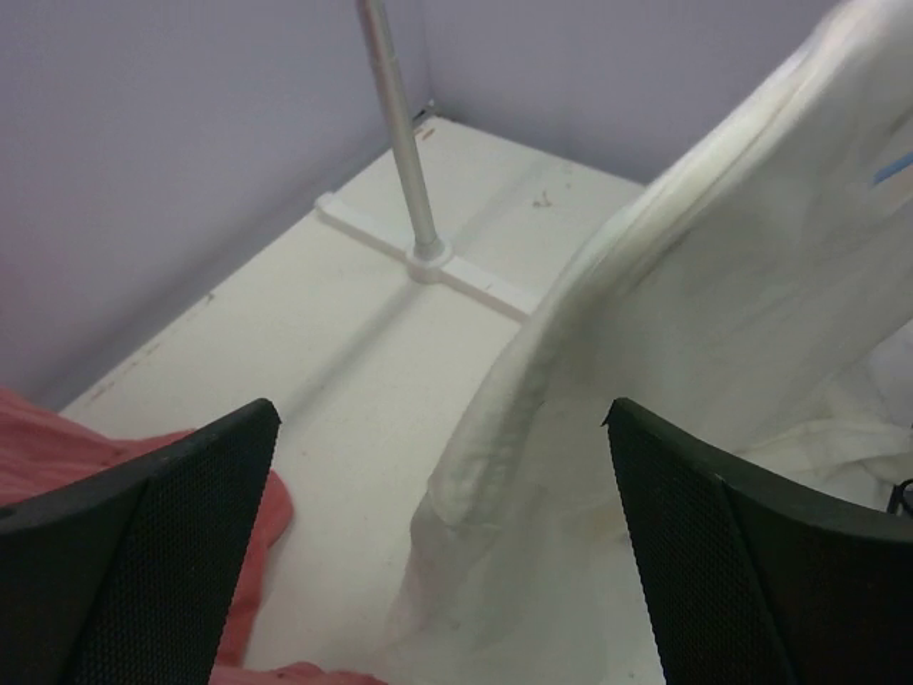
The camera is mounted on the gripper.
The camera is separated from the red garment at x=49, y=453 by 35 cm.
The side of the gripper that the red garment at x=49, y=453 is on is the left.
